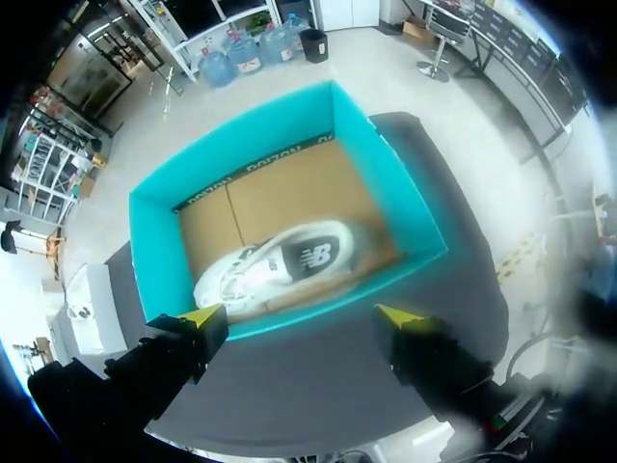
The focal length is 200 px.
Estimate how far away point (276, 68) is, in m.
1.471
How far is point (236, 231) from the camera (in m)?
0.382
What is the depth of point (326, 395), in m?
0.300
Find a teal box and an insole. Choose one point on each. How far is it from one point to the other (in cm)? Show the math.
Teal box: pixel (318, 110), depth ≈ 29.5 cm
Insole: pixel (307, 258), depth ≈ 29.4 cm
Difference across the image ≈ 24.2 cm
Depth difference = 29.5 - 29.4 = 0.1 cm
Total distance = √(difference across the image² + depth difference²) = √(24.2² + 0.1²) = 24.2 cm
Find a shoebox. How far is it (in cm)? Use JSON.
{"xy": [303, 158], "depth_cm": 38.5}
